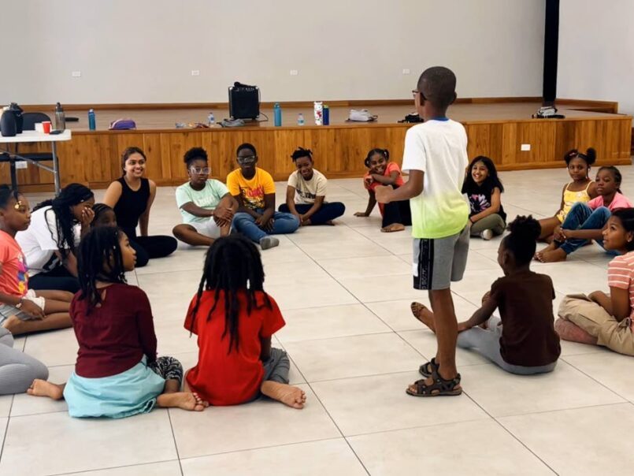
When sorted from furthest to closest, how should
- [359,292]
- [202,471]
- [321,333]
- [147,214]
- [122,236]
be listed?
[147,214] > [359,292] > [321,333] > [122,236] > [202,471]

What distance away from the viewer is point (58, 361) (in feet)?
13.6

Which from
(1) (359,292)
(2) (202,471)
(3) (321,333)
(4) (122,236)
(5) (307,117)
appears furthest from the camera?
(5) (307,117)

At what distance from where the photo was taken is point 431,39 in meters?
17.1

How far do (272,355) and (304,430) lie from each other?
1.76 feet

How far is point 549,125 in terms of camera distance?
11.4 metres

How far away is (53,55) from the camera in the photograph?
1543 centimetres

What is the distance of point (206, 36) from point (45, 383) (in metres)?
13.2

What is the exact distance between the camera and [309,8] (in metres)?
16.4

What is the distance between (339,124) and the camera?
10.9 meters

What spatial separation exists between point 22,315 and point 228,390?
5.16 feet

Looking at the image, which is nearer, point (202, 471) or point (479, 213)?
point (202, 471)

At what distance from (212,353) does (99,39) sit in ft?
43.8

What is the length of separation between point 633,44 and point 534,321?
36.6 feet

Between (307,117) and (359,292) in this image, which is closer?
(359,292)

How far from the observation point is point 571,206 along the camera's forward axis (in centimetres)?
637

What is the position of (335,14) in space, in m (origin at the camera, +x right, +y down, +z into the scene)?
(0.36, -4.39, 16.51)

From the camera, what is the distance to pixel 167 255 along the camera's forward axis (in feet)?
21.1

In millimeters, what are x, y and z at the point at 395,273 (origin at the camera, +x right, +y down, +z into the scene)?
(542, 241, 5769)

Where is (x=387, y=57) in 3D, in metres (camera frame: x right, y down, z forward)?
(1.41, -3.62, 16.89)

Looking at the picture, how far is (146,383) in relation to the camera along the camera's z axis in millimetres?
3444

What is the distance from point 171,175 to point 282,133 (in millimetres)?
1445

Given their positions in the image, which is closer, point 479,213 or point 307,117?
point 479,213
